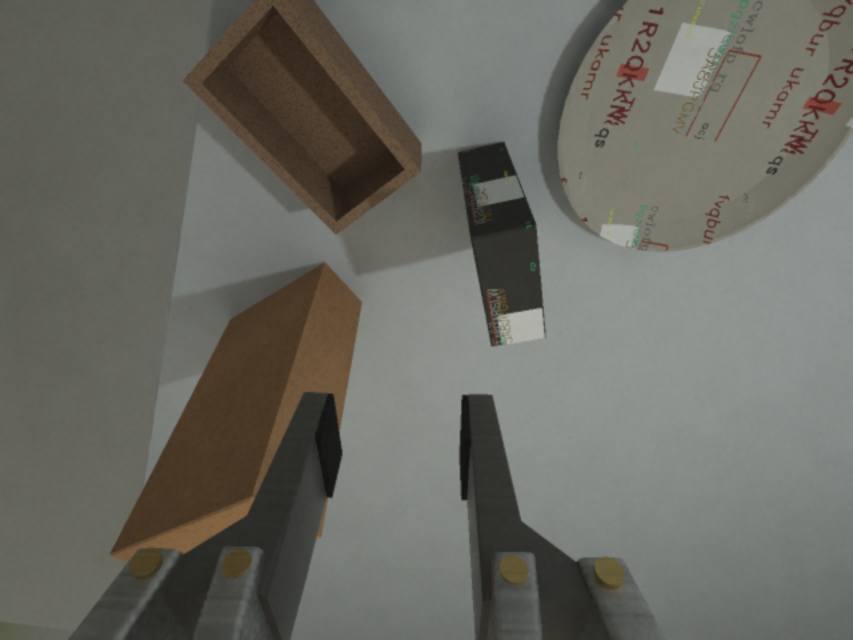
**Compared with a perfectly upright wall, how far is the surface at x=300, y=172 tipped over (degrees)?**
approximately 0°

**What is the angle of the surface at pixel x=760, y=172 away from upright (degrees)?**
approximately 88°

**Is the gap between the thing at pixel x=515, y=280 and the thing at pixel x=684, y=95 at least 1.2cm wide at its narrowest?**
yes

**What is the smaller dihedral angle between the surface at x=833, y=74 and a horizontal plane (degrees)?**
approximately 27°

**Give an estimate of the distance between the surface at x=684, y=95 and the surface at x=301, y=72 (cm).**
approximately 18.4cm

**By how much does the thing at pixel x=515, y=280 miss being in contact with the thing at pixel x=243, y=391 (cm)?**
approximately 8.4cm

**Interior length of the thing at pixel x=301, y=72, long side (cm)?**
approximately 7.8cm

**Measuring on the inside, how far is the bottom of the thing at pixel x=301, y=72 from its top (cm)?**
approximately 3.3cm

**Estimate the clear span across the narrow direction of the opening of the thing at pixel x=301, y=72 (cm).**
approximately 4.4cm

